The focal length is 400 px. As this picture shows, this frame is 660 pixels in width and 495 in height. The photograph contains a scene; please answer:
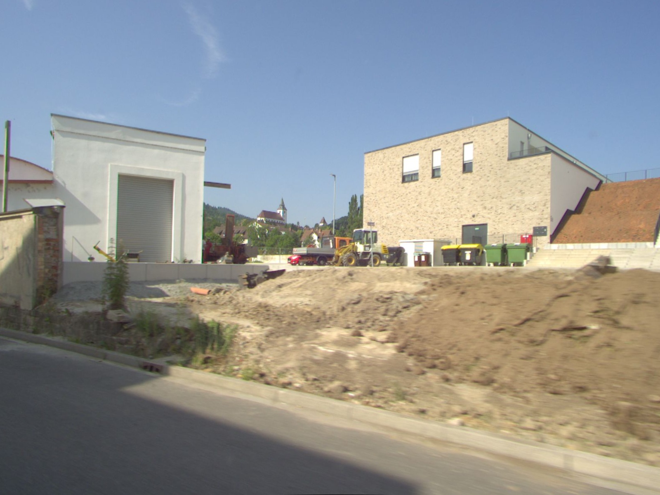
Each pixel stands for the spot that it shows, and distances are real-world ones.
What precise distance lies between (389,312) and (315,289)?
7.48 ft

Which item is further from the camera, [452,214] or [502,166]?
[452,214]

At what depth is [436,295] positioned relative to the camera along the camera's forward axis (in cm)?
760

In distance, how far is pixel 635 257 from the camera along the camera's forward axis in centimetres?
2109

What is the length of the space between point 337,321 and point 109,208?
14406 mm

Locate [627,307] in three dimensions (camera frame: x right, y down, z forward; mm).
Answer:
(3539, 687, 4768)

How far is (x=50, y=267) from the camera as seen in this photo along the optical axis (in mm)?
8954

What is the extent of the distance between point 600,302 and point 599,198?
1361 inches

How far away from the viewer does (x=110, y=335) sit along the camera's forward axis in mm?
6997

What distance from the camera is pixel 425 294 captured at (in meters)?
7.77

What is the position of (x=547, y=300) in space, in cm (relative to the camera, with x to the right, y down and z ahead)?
(303, 72, 559)

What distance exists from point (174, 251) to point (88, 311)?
39.0 feet

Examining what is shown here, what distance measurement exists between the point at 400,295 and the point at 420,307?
0.51 m

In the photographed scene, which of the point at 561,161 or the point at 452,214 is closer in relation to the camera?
the point at 561,161

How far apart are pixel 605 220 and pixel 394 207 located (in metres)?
17.1

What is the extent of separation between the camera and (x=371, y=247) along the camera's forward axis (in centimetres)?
2779

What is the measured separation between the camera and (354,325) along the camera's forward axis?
7.56 m

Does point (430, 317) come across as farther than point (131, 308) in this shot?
No

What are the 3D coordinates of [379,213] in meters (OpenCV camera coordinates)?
(5.00, -3.22, 40.58)

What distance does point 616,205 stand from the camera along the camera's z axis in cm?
3155

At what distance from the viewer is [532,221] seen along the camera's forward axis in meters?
29.7

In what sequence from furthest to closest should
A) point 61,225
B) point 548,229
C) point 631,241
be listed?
point 548,229 > point 631,241 > point 61,225

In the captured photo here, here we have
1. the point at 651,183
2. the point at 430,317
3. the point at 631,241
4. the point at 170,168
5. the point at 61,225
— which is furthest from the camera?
the point at 651,183
